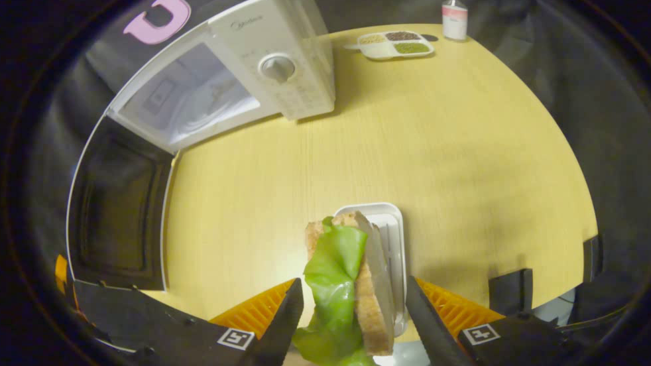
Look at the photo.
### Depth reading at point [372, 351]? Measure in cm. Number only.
9.1

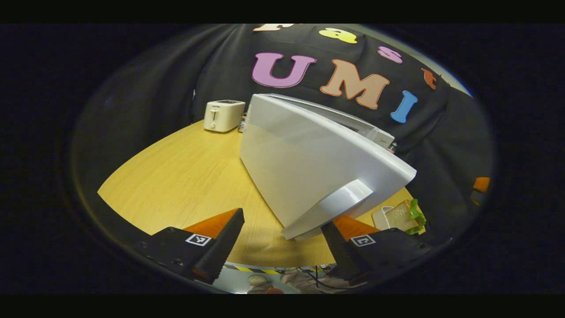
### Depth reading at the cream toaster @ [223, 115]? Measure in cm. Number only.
49.5

